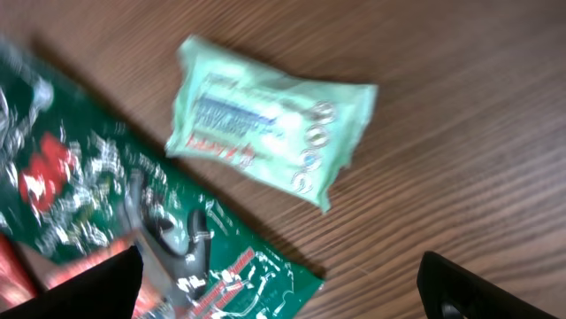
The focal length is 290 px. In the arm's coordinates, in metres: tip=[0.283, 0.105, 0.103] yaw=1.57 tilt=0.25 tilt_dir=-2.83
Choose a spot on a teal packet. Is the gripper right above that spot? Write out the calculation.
Teal packet: at (266, 120)
Where the gripper would land: (292, 186)
Gap right in the image ≈ -0.016 m
Gap up in the image ≈ 0.041 m
Image right, in the arm's axes = (cos(yaw), sin(yaw)) = (cos(1.57), sin(1.57)) = (0.001, 1.000)
Image up, in the arm's axes = (-sin(yaw), cos(yaw)) = (-1.000, 0.001)
Move = gap right × image right + gap up × image up = -0.016 × (0.001, 1.000) + 0.041 × (-1.000, 0.001) = (-0.041, -0.016) m
Target = tip + move = (0.283, 0.105) + (-0.041, -0.016) = (0.242, 0.089) m
Length of the move = √((-0.041)² + (-0.016)²) = 0.044 m
Lined up (within 0.02 m)? 0.044 ≥ 0.02, so no
